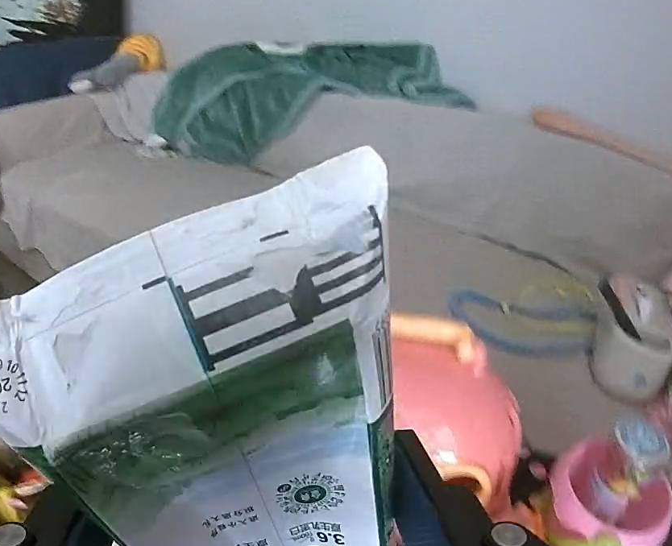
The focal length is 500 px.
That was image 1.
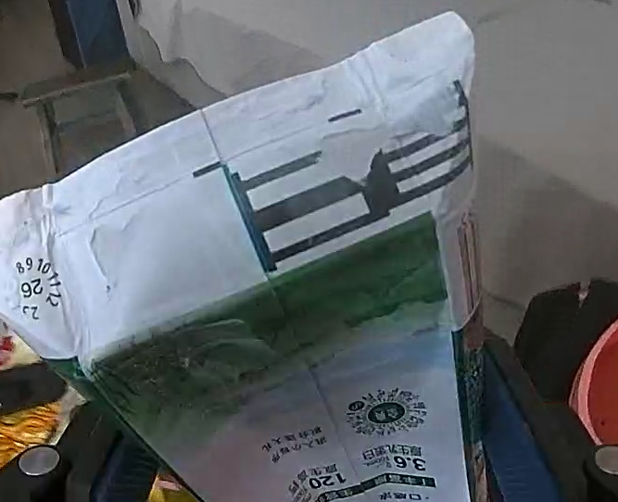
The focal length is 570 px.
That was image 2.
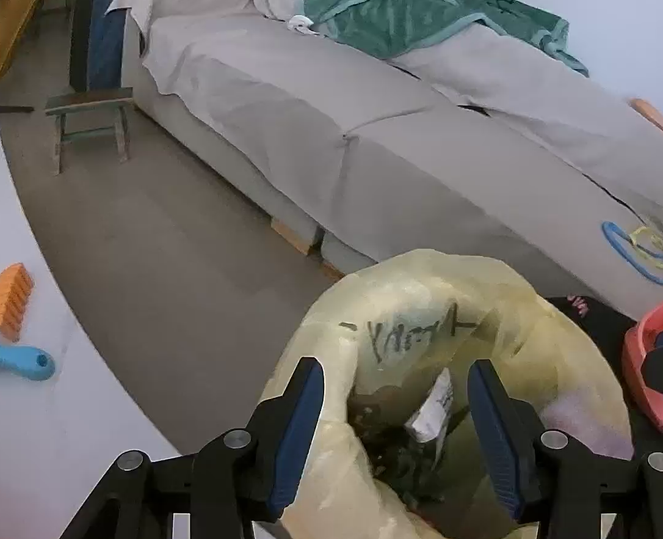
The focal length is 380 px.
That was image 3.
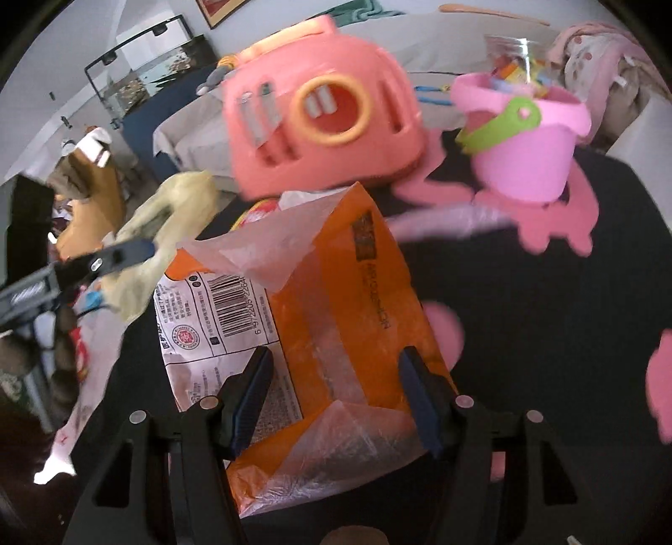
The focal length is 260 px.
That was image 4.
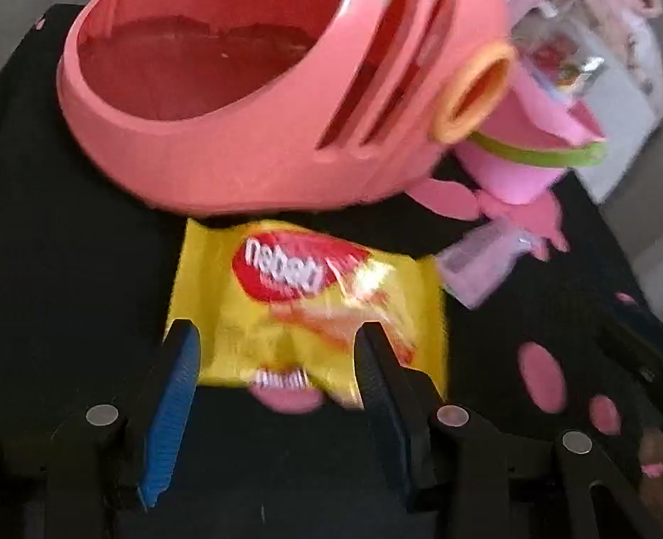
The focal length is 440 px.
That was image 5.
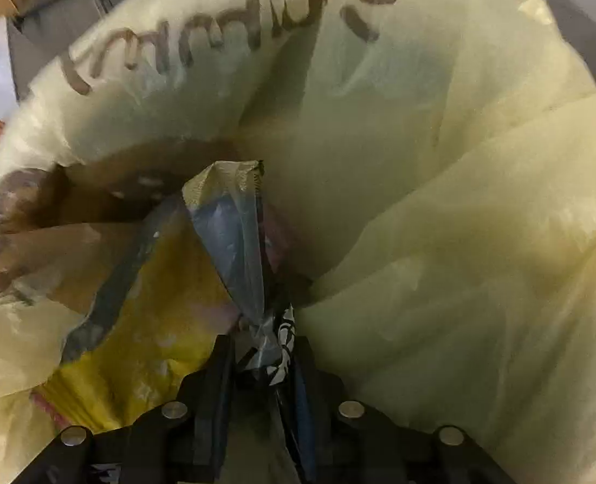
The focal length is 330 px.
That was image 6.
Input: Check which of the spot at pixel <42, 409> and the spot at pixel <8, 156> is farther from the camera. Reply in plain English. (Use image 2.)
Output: Of the spot at pixel <42, 409> and the spot at pixel <8, 156>, the more distant from the viewpoint is the spot at pixel <8, 156>.
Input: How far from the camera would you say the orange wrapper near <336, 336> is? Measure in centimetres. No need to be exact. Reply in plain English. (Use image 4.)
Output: The orange wrapper near <336, 336> lies at roughly 11 cm from the camera.
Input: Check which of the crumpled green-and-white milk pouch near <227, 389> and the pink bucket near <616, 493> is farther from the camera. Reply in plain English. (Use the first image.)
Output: Given the crumpled green-and-white milk pouch near <227, 389> and the pink bucket near <616, 493>, the farther one from the lens is the pink bucket.
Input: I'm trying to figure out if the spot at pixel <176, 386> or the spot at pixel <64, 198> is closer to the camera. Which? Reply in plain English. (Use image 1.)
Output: Between the spot at pixel <176, 386> and the spot at pixel <64, 198>, the one that comes first in depth is the spot at pixel <176, 386>.
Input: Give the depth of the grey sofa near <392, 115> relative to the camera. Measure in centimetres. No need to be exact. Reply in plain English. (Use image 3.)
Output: The depth of the grey sofa near <392, 115> is 82 cm.
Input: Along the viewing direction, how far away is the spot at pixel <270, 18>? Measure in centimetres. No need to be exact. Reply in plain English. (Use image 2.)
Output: Seen from the camera, the spot at pixel <270, 18> lies at a depth of 105 cm.
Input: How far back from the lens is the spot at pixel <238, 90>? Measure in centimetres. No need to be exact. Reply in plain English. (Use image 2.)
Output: Relative to the camera, the spot at pixel <238, 90> sits at a depth of 120 cm.
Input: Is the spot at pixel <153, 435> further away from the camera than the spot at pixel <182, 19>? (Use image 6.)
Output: No
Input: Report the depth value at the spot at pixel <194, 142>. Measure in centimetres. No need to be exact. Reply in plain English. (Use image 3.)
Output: The distance from the camera to the spot at pixel <194, 142> is 111 cm.
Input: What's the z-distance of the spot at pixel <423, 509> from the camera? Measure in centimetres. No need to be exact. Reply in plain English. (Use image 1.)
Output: Seen from the camera, the spot at pixel <423, 509> lies at a depth of 9 cm.
